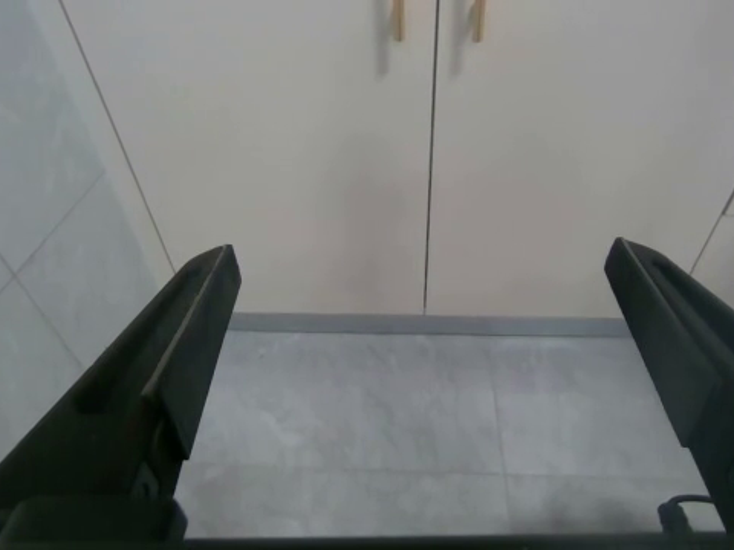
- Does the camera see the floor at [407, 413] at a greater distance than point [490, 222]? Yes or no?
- yes
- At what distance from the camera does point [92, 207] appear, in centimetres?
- 67.6 cm
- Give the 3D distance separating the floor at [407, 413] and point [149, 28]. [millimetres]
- 683 mm
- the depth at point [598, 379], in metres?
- 0.902 m
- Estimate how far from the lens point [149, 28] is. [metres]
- 0.572 m
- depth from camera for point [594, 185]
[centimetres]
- 67.9 cm
